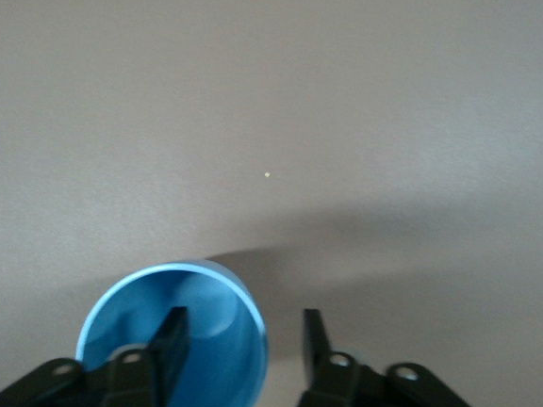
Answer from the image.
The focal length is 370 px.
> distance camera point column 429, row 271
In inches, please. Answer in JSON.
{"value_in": 10.6}
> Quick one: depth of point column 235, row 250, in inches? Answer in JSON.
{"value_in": 10.1}
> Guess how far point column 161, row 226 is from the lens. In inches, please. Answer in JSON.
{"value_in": 10.0}
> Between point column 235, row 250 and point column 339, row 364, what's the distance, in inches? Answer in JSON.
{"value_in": 6.0}
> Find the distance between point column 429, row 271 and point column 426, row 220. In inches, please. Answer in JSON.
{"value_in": 1.5}
